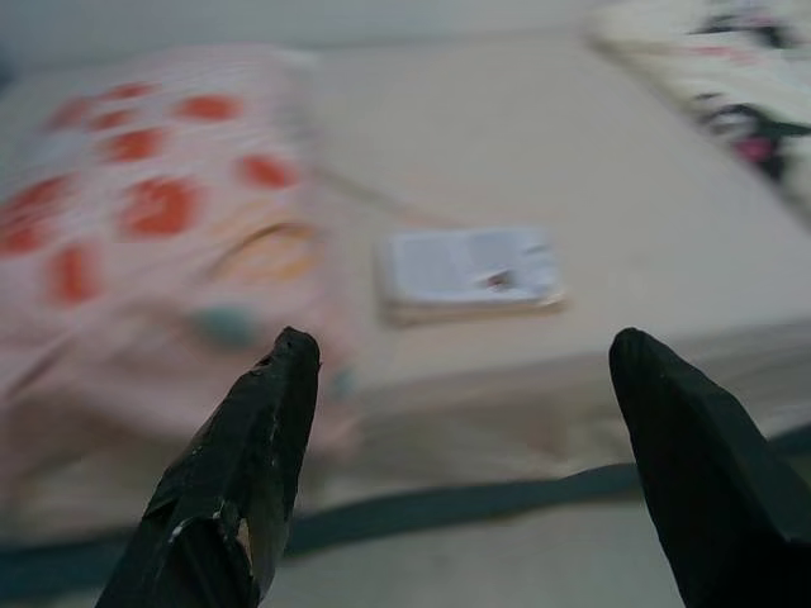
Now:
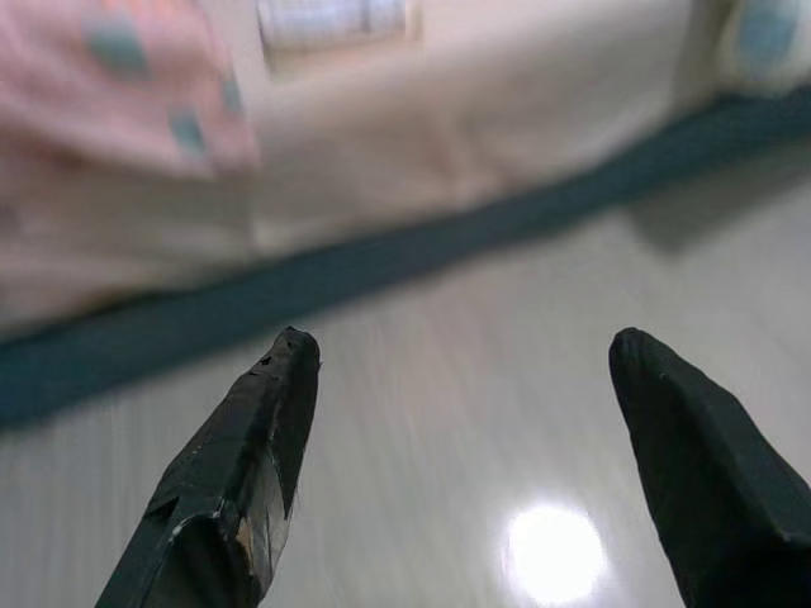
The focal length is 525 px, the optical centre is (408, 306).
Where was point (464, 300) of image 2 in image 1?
[540, 564]
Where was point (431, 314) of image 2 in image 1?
[499, 574]
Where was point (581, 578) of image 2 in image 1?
out of view
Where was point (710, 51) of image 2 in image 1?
out of view
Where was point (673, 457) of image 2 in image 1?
on the gripper
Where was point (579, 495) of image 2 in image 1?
out of view
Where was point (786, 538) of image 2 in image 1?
on the gripper
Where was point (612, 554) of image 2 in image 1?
out of view
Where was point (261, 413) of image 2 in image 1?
on the gripper
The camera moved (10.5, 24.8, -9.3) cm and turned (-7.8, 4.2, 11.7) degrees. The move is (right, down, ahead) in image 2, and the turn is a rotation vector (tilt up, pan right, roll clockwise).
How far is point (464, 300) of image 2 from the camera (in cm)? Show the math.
In image 1: (540, 564)
Lens distortion: small
With the camera's turn undone = (540, 564) rotated by (7.8, -4.2, -11.7) degrees = (533, 452)
Parallax in y = 452 - 300 = 152 px
Pixels from centre = 452 - 306 = 146 px
Depth = (focal length × move down - pixels from centre × move ahead) / parallax = (525 × 24.8 - 146 × (-9.3)) / 152 = (13020 - (-1357.8)) / 152 = 14377.8 / 152 = 94.6 cm
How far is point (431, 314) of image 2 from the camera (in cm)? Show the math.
In image 1: (499, 574)
Lens distortion: small
With the camera's turn undone = (499, 574) rotated by (7.8, -4.2, -11.7) degrees = (498, 469)
Parallax in y = 469 - 314 = 155 px
Pixels from centre = 469 - 306 = 163 px
Depth = (focal length × move down - pixels from centre × move ahead) / parallax = (525 × 24.8 - 163 × (-9.3)) / 155 = (13020 - (-1515.9)) / 155 = 14535.9 / 155 = 93.8 cm
